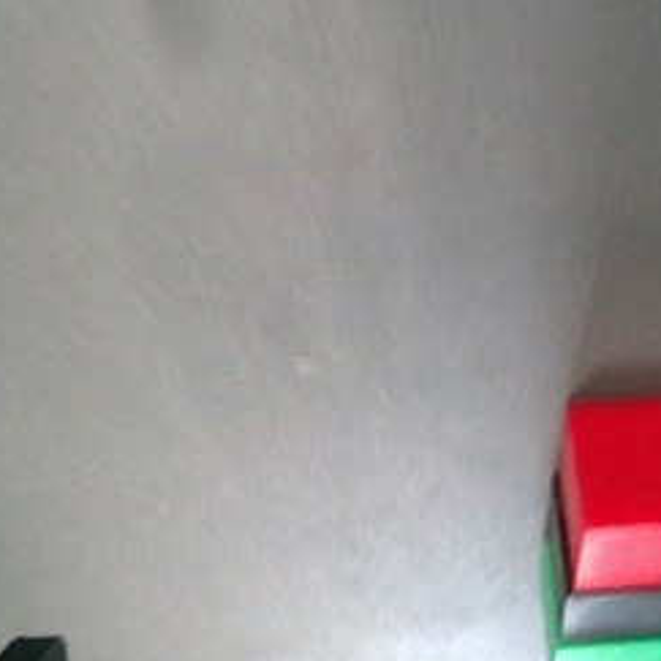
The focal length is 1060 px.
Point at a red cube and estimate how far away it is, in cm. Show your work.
Pixel: (640, 463)
Edges: (640, 399), (653, 587)
Size in pixels = √((653 − 640)² + (587 − 399)²) = 188 px
Real size ≈ 4.6 cm
Depth = focal length × real size / size in pixels = 1060 × 4.6 / 188 = 25.9 cm
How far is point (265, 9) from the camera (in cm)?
17.2
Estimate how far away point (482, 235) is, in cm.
21.5
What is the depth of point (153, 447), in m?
0.266
